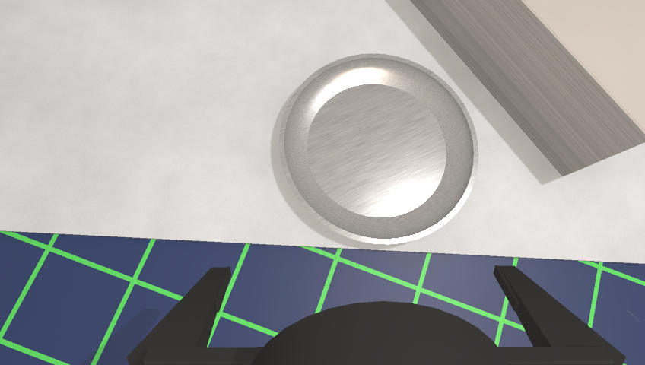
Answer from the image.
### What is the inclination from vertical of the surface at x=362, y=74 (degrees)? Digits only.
68

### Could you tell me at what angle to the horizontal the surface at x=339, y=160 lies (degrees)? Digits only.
0

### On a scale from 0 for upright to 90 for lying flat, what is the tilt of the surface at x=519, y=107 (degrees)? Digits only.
0

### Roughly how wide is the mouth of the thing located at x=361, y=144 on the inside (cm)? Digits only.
12.9

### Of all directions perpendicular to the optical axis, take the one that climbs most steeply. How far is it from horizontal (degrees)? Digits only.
15

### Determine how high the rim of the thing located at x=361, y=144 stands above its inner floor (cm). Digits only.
1.0

